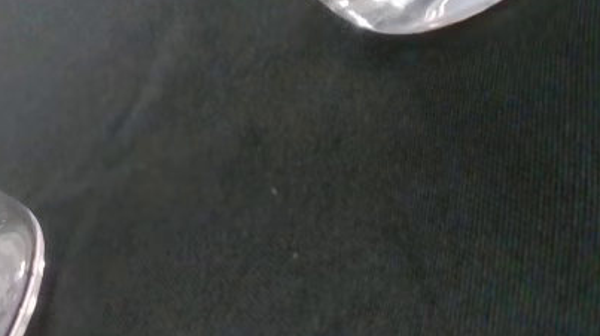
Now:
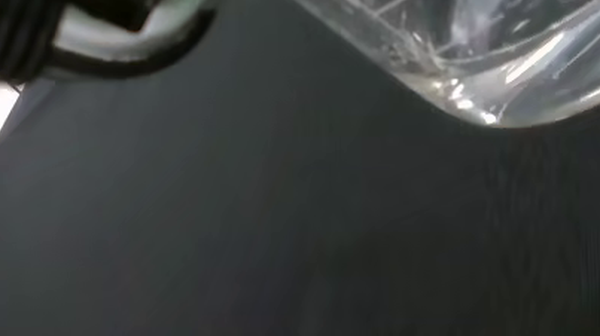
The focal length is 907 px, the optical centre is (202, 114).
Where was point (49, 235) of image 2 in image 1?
out of view
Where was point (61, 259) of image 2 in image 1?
out of view
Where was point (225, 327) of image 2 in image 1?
[90, 71]
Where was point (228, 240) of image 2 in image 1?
out of view
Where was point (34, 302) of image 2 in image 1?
out of view
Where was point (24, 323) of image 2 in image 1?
out of view
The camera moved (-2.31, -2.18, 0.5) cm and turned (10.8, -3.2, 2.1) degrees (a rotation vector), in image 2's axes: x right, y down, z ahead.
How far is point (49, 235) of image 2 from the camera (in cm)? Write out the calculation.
In image 1: out of view, so can't triangulate
Depth ~ 44.5 cm
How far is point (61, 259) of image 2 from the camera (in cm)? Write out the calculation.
In image 1: out of view, so can't triangulate
Depth ~ 40.7 cm
